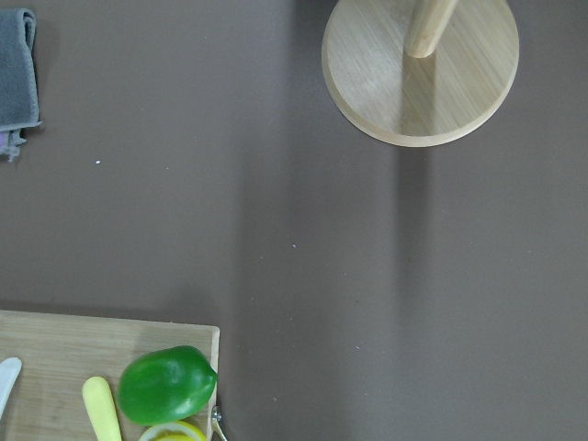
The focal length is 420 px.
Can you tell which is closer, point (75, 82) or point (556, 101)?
point (556, 101)

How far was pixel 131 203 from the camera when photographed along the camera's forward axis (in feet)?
1.17

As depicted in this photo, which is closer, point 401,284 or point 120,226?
point 401,284

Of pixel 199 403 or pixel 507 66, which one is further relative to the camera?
pixel 507 66

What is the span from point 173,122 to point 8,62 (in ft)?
0.51

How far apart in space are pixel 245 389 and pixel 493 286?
0.21 meters

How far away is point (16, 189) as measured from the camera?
369 millimetres

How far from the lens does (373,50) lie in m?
0.33

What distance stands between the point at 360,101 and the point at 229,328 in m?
0.21

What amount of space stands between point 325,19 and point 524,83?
0.16 meters

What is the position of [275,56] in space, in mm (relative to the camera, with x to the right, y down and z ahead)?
(-17, -135, 351)

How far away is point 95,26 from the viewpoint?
0.37m

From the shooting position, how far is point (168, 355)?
0.29 metres

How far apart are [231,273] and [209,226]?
42 mm

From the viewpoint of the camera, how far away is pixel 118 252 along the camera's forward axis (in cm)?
35.4

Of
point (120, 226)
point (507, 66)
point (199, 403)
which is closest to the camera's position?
point (199, 403)

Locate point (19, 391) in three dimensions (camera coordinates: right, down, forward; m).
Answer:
(-0.219, 0.137, 0.336)

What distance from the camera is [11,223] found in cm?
36.7

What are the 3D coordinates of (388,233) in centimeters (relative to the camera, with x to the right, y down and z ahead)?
(7.2, 1.1, 33.0)

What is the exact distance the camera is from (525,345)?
0.31 m

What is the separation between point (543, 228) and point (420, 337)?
0.12 meters

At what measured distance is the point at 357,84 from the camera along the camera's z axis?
33.0cm

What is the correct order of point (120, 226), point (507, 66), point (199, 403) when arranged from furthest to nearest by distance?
point (120, 226)
point (507, 66)
point (199, 403)
